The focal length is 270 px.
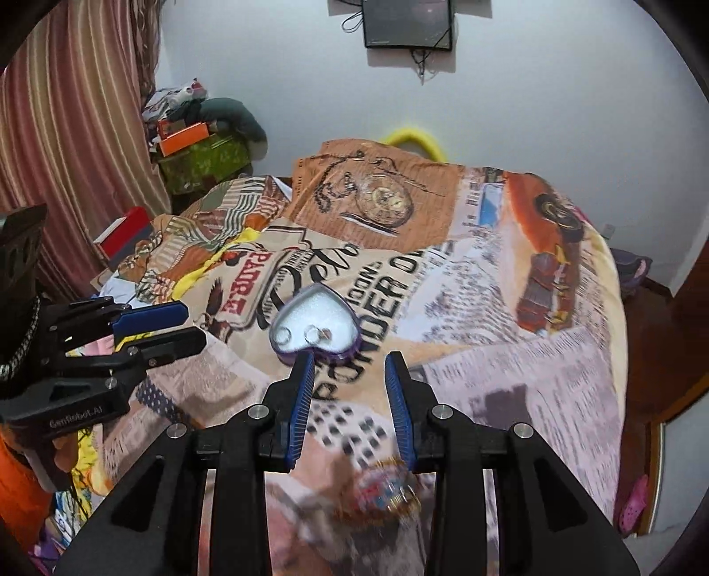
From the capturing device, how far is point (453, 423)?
7.0cm

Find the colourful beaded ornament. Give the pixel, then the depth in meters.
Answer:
[385,492], 0.169 meters

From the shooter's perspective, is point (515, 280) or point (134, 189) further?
point (134, 189)

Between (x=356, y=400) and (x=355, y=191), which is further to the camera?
(x=355, y=191)

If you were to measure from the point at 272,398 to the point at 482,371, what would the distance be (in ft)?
0.737

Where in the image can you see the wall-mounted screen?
(408, 22)

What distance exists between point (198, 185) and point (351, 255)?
135.4cm

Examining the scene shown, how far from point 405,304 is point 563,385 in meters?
0.226

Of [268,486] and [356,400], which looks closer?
[268,486]

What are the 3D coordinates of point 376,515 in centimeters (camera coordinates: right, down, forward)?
(2.3, 16.6, 15.3)

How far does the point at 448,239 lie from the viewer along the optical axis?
20.26 inches

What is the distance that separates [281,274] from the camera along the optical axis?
38.1 cm

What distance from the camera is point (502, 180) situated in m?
0.603

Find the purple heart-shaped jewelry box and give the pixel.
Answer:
(316, 325)

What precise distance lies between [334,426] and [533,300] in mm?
337

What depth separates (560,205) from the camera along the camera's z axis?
0.489 metres

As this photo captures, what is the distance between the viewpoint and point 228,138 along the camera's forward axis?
4.416 feet

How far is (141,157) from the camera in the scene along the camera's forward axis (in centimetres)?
119.7

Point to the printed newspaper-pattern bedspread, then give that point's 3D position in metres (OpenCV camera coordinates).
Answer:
[487, 310], at (0.171, 0.020, 0.298)

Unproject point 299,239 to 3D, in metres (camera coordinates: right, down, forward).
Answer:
(-0.094, -0.109, 0.549)

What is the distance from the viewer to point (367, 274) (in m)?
0.373
